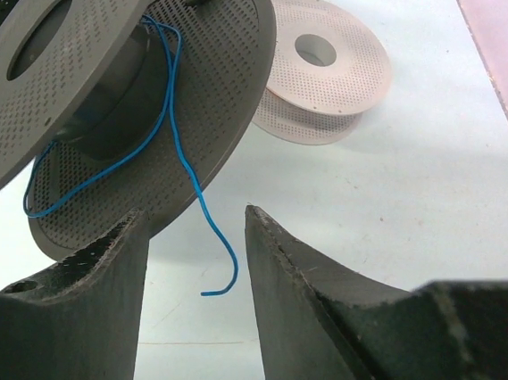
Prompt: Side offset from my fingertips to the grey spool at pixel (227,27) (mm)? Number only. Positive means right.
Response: 15

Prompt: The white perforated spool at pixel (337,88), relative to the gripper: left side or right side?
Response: right

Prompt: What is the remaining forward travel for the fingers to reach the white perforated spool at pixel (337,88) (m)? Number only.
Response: 0.276

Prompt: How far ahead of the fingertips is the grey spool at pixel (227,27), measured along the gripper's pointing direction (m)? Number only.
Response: 0.100

